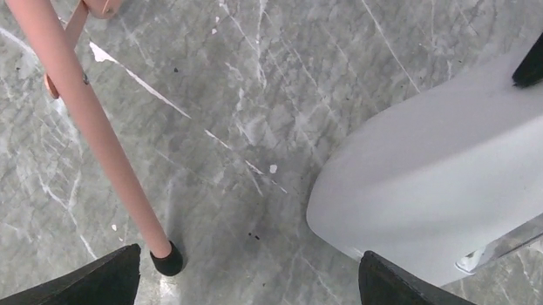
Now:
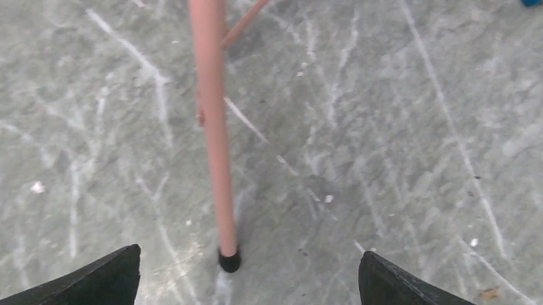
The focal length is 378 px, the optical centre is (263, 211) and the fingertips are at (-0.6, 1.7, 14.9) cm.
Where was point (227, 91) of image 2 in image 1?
[131, 66]
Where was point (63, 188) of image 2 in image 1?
out of view
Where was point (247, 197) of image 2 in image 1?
[177, 184]
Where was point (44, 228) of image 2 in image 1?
out of view
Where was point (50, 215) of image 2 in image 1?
out of view
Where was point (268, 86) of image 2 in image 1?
[179, 52]
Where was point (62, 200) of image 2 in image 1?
out of view
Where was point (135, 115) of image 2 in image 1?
[27, 113]
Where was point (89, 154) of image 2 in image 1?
out of view
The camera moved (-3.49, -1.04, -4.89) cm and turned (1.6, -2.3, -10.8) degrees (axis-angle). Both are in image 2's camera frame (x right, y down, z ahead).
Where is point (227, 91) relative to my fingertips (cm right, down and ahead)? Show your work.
In image 1: (131, 66)
Lens distortion: small
Corrected for the turn = (131, 66) rotated by (-1.6, 2.3, 10.8) degrees = (177, 59)
Parallax in x = 177 - 227 = -50 px
Pixels from centre = 177 - 263 = -86 px
Depth = (focal length * move right - pixels from centre * move ahead) / parallax = (378 * (-3.49) - (-86) * (-4.89)) / (-50) = (-1319.22 - 420.54) / (-50) = -1739.76 / (-50) = 34.8 cm
Right of the camera = (x - centre x) * depth / focal length = (227 - 263) * 34.8 / 378 = -3.3 cm
Down from the camera = (y - centre y) * depth / focal length = (91 - 211) * 34.8 / 378 = -11.0 cm
From the fingertips = (right, down, depth) - fingertips = (-3.3, -11.0, 34.8) - (-0.6, 1.7, 14.9) = (-2.7, -12.7, 19.9) cm
Between the fingers? no
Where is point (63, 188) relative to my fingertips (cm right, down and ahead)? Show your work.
In image 1: out of view, so can't triangulate
Estimated depth ~ 32.8 cm
Right of the camera ~ -17.6 cm
Down from the camera ~ -2.0 cm
From the fingertips = (right, down, depth) - fingertips = (-17.6, -2.0, 32.8) - (-0.6, 1.7, 14.9) = (-17.0, -3.7, 17.9) cm
Between the fingers? no
